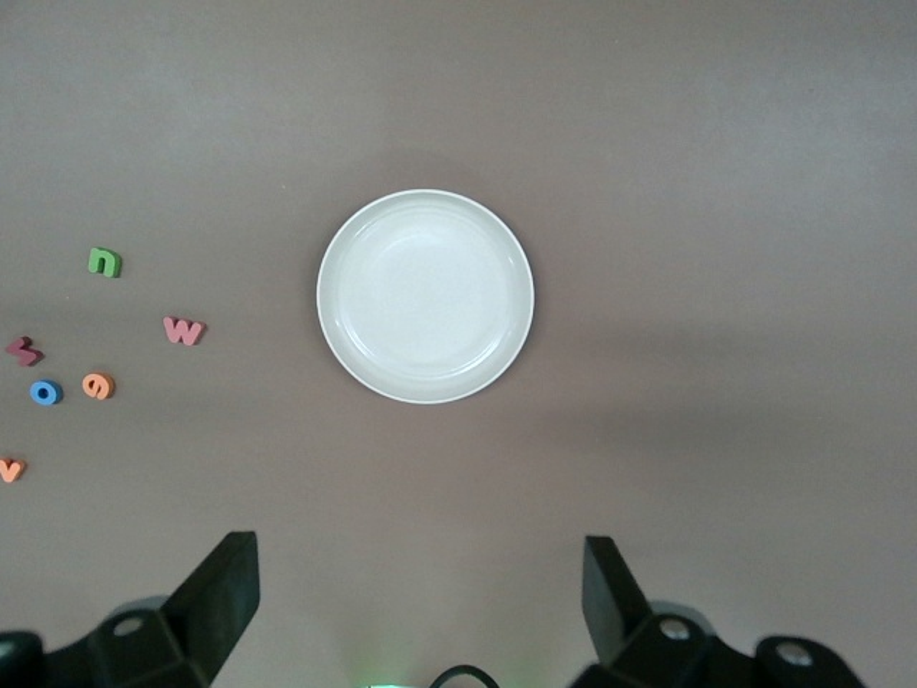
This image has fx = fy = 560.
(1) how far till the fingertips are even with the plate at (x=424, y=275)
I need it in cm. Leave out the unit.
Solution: 36.9
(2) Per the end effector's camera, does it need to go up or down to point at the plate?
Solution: up
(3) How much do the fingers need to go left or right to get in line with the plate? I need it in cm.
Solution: left: 2.1
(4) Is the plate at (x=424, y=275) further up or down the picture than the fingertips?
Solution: up
